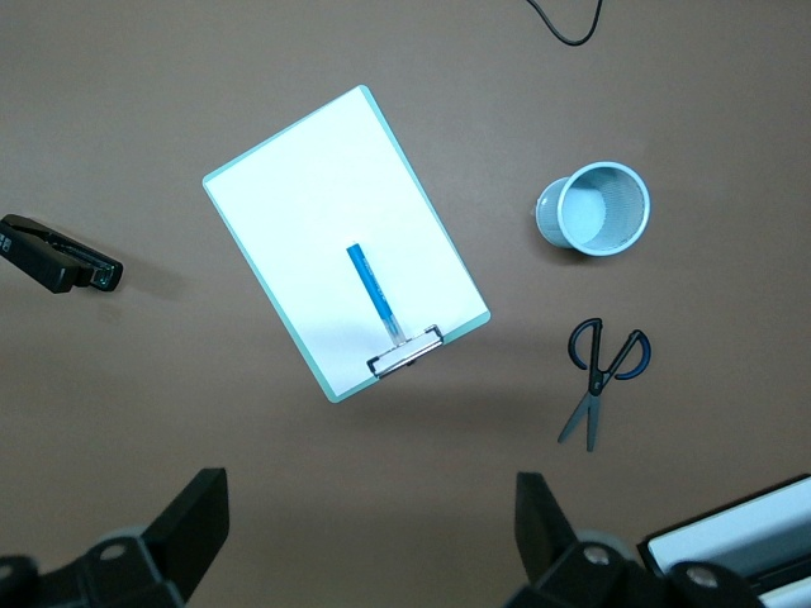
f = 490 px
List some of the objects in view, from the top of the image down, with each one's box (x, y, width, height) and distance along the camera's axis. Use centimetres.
light blue clipboard: [203, 86, 287, 317]; 57.4 cm
light blue mesh cup: [536, 161, 114, 95]; 55.6 cm
black stapler: [0, 214, 123, 79]; 50.3 cm
blue pen: [347, 243, 60, 103]; 56.4 cm
black scissors: [558, 318, 93, 134]; 58.6 cm

